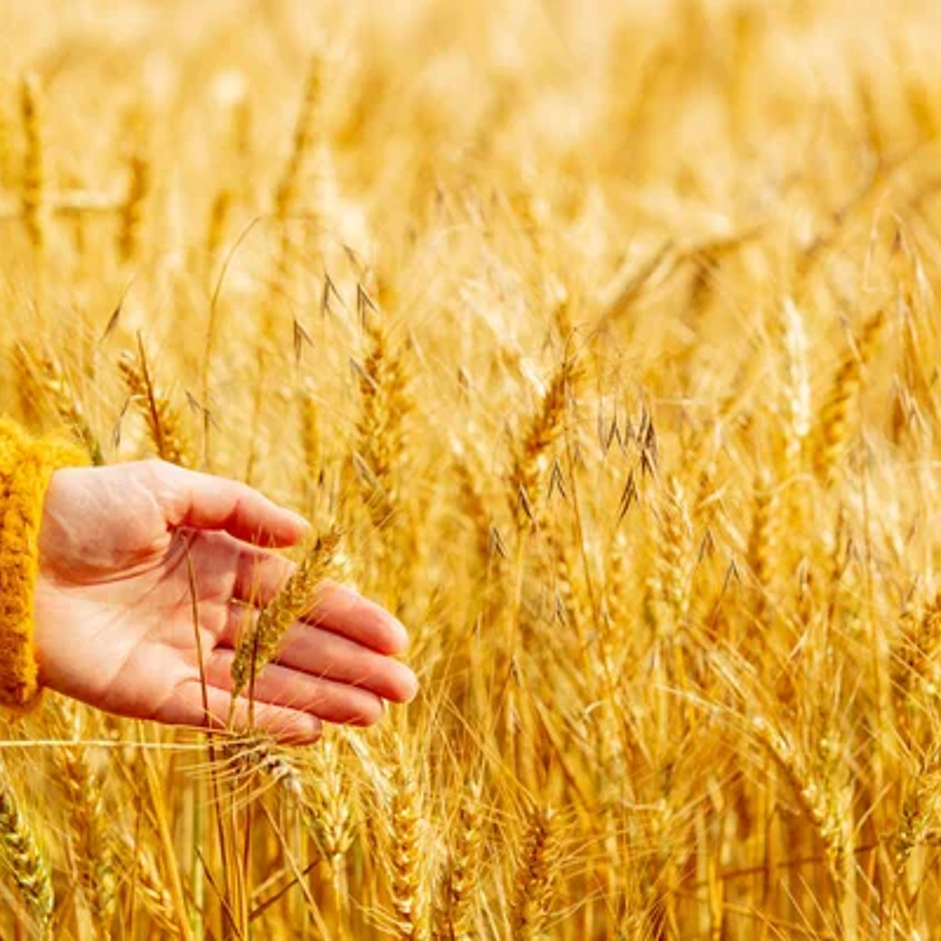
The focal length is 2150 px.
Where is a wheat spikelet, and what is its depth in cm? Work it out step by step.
Pixel: (382, 422)
Edges: (379, 316), (379, 525)
Size in pixels = 525 - 316 = 209 px
True size ≈ 9.5 cm
Distance from the camera = focal length · true size / size in pixels = 2150 · 9.5 / 209 = 97.7 cm
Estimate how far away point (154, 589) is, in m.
0.977
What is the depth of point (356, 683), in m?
0.927
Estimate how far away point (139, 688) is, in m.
0.935
